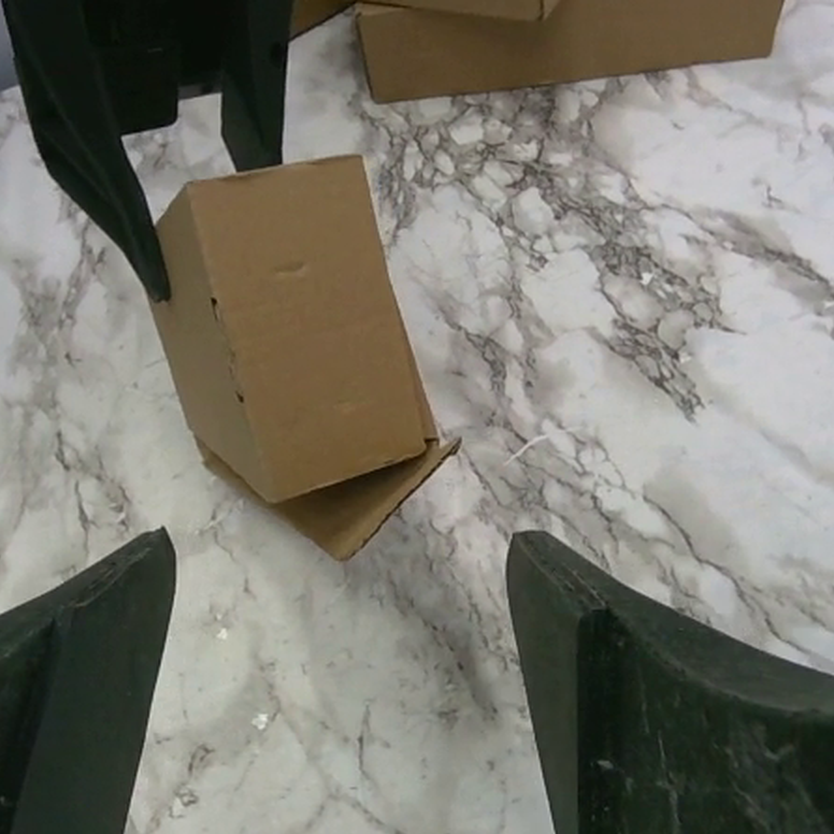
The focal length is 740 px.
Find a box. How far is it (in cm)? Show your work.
Location: (421, 55)
Opposite edges: (364, 53), (771, 45)
Apparent size = √((771 - 364)² + (53 - 45)²) = 407 px
True size ≈ 25.9 cm
Depth = focal length · true size / apparent size = 740 · 25.9 / 407 = 47.1 cm
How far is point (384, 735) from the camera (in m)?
0.292
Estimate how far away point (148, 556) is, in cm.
13.0
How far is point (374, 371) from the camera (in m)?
0.220
